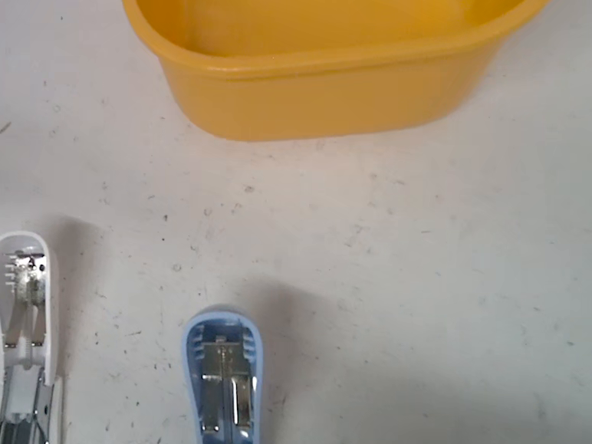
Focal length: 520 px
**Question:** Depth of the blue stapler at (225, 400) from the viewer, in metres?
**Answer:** ~0.178 m.

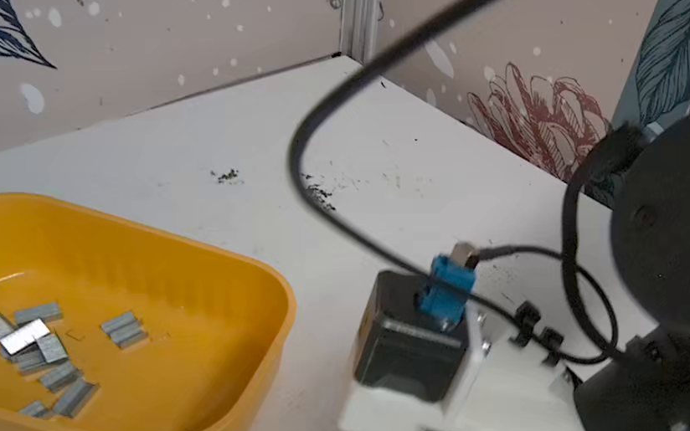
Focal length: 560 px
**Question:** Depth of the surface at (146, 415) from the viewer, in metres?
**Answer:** ~0.417 m.

